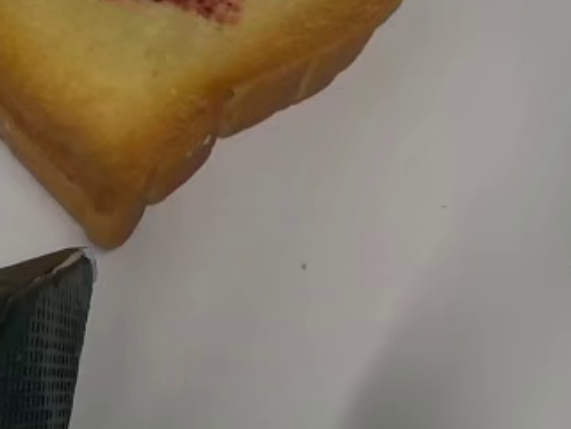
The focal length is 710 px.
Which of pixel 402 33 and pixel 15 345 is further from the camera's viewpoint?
pixel 402 33

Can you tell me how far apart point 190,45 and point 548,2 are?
12.6 cm

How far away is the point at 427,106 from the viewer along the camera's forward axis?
7.52 inches

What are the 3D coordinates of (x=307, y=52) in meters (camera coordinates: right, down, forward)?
(0.005, -0.039, 0.171)

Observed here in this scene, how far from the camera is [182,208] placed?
6.29 inches

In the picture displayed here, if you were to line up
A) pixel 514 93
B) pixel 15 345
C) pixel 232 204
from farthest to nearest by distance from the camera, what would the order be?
pixel 514 93
pixel 232 204
pixel 15 345

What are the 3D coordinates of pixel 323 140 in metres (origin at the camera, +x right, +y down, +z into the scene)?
(0.009, -0.018, 0.178)

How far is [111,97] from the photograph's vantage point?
14.9cm

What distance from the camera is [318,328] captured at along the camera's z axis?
153 millimetres

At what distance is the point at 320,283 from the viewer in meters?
0.158

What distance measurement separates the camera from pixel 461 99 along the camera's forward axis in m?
0.195

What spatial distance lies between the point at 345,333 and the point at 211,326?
0.029 m

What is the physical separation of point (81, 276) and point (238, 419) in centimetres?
5.7

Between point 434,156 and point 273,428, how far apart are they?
82mm

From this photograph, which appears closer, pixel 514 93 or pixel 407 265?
pixel 407 265

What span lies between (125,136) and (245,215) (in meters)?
0.033

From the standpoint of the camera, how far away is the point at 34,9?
0.155m

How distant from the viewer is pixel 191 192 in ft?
0.532

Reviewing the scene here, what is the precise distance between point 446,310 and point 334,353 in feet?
0.097

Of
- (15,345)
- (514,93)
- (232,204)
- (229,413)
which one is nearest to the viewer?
(15,345)

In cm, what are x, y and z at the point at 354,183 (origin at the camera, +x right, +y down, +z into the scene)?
(1.7, -0.7, 17.3)

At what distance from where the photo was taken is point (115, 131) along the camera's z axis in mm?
145
